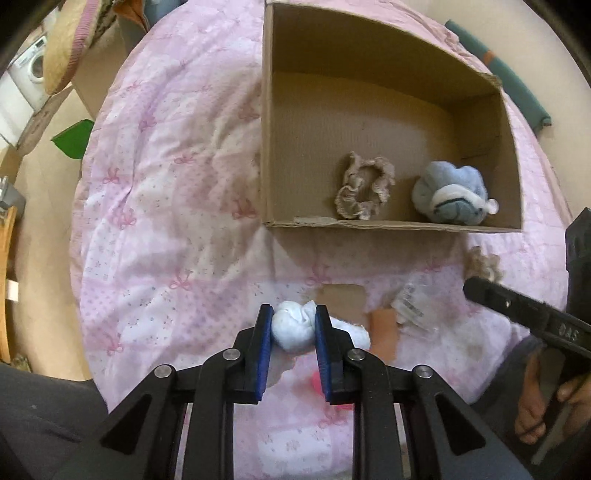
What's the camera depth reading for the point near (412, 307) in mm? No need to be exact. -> That's 190 mm.
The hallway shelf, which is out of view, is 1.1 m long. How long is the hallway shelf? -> 1.1 m
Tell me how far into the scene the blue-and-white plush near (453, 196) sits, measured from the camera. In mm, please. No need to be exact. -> About 171 mm from the camera.
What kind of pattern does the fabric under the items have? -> It has small pink bows and tiny speckled prints on a pale pink background.
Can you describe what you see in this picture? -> A black gripper holds something white above a pink patterned cloth, with an open cardboard box holding a scrunchie and a small blue-and-white soft item, and a few small things lying outside it.
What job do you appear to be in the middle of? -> It looks like small items are being picked up and put into a box.
